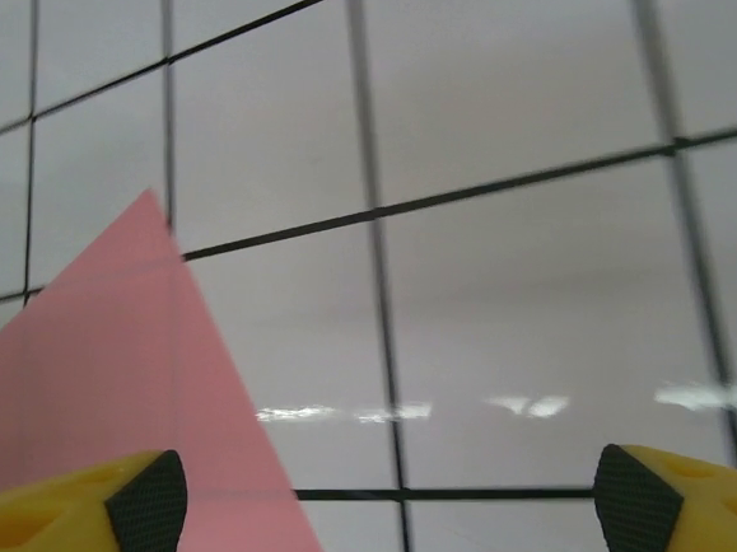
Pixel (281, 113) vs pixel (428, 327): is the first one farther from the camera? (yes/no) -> Yes
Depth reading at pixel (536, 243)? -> 6.4 inches
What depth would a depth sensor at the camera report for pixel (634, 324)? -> 5.8 inches
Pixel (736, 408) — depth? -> 5.3 inches
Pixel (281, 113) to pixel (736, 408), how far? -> 7.5 inches
